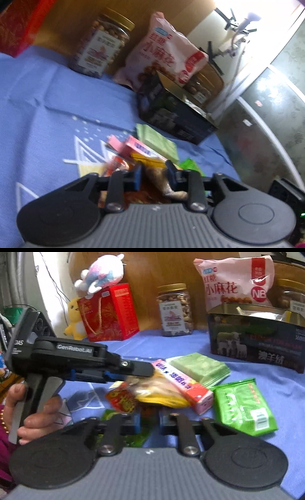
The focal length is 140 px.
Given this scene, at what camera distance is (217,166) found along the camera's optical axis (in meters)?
0.383

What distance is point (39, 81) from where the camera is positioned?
14.6 centimetres

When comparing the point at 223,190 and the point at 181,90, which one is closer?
the point at 223,190

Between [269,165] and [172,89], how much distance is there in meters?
0.561

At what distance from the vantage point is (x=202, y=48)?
44.2cm

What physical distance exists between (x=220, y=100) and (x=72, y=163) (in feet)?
2.365

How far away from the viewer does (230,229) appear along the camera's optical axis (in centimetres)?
4.1

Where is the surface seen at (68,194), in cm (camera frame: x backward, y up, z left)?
(-6.1, -3.5, 4.8)

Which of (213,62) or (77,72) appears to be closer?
(77,72)

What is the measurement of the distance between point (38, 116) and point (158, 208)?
15.0 centimetres

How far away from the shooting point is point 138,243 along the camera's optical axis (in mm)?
39

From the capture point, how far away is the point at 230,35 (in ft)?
1.369

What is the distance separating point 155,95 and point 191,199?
23.5cm

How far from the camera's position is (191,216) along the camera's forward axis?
0.173ft

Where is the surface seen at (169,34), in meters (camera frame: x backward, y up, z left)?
(-0.312, 0.252, -0.037)

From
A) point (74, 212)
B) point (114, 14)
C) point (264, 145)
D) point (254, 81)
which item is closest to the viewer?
point (74, 212)

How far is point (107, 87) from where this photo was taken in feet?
0.945

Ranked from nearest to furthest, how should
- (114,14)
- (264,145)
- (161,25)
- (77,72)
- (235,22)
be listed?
(114,14) → (77,72) → (161,25) → (235,22) → (264,145)

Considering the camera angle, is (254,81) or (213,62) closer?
(213,62)

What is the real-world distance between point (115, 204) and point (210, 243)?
1.83 inches

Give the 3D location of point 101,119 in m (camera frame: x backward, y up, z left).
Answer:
(-0.195, 0.015, 0.080)

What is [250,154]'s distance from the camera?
0.548m

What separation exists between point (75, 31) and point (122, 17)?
139 mm
